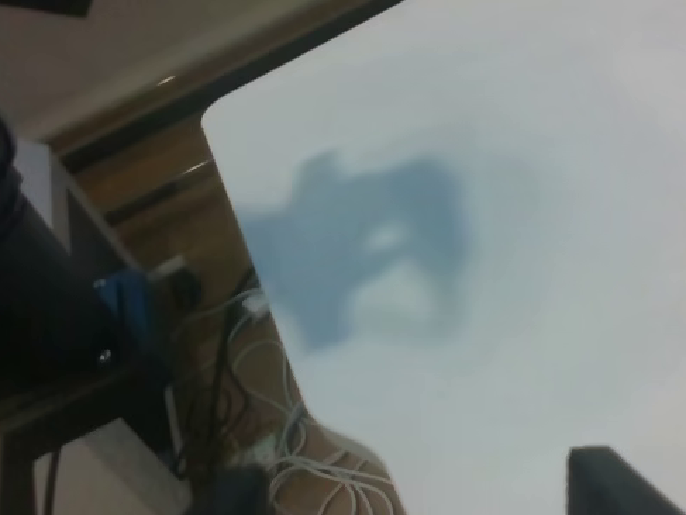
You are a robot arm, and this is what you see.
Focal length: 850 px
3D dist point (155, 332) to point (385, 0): 1.788 m
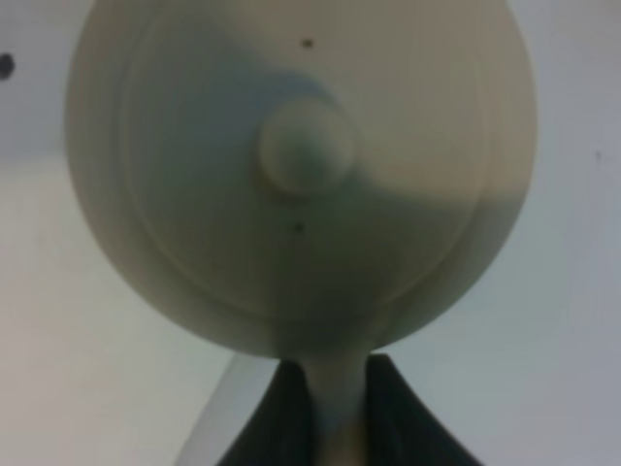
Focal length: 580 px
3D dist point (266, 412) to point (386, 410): 0.019 m
